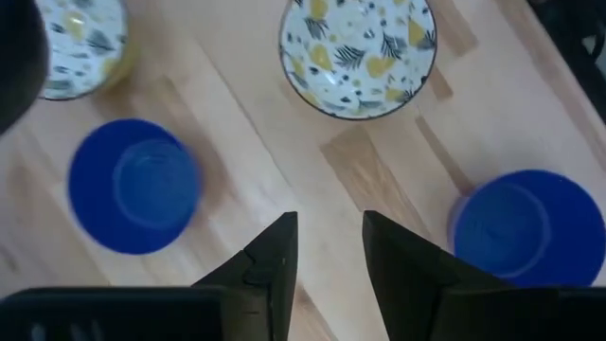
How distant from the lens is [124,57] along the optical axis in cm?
28.5

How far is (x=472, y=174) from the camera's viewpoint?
0.294m

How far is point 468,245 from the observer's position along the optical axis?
11.59 inches

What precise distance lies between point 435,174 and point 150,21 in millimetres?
323

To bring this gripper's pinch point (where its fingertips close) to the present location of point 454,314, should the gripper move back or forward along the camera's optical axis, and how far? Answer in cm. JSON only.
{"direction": "back", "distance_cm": 5.5}

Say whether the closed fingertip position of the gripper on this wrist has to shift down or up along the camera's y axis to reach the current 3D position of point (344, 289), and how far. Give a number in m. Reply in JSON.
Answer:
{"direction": "down", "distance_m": 0.098}

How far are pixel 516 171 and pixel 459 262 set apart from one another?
0.840 feet

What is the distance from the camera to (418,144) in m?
0.296

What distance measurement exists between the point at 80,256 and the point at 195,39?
26.1cm

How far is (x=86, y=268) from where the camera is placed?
328mm

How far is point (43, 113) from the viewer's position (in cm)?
32.1

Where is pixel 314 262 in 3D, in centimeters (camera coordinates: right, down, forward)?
(1.0, 9.0, 30.9)

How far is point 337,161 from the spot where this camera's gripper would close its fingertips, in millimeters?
197

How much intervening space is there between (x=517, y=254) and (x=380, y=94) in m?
0.203

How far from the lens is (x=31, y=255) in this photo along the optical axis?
33.2 centimetres

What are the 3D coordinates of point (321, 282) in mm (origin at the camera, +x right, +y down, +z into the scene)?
(16, 110, 310)

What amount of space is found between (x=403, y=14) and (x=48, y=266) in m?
0.438

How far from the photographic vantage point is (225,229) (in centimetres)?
31.4

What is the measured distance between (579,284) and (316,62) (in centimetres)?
29.9

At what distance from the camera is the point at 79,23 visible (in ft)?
1.013

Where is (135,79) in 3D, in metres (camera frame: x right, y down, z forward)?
(-0.174, -0.097, 0.312)

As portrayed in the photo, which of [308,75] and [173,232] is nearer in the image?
[308,75]

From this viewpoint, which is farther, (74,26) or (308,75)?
(74,26)

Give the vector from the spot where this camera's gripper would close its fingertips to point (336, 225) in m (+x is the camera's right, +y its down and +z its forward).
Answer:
(0.021, 0.033, 0.196)
